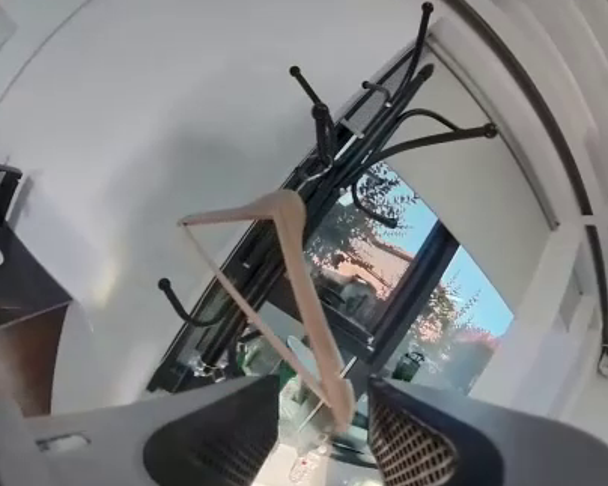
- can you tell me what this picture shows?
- a tilted view from a gripper camera of a wooden hanger in front of a black coat rack, with a white wall on one side and a window showing trees and blue sky behind it.
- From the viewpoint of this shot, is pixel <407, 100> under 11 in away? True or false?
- false
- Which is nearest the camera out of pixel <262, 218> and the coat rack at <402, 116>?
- pixel <262, 218>
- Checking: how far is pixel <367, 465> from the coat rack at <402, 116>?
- approx. 67.8 in
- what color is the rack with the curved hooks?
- black
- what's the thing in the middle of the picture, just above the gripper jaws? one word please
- hanger
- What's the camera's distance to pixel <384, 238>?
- approx. 41.5 in
